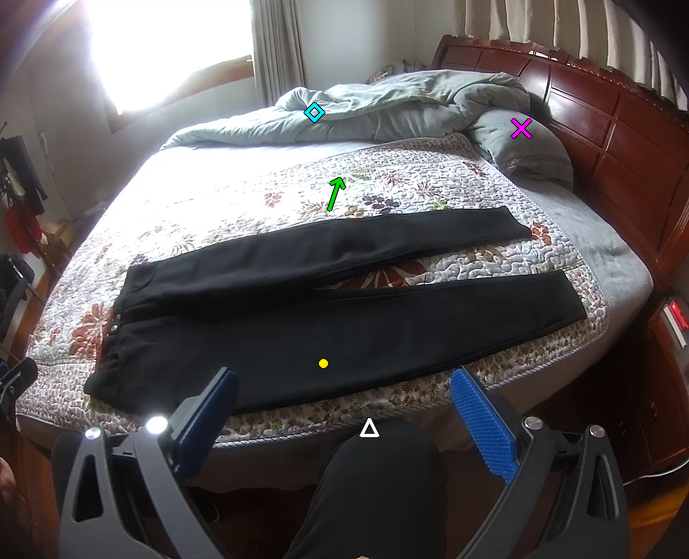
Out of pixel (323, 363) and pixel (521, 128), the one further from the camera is pixel (521, 128).
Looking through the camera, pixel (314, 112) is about 905 millimetres away.
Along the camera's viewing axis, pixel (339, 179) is 672 millimetres out.
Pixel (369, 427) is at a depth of 289 millimetres.
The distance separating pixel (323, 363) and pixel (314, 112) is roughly 1022 millimetres.
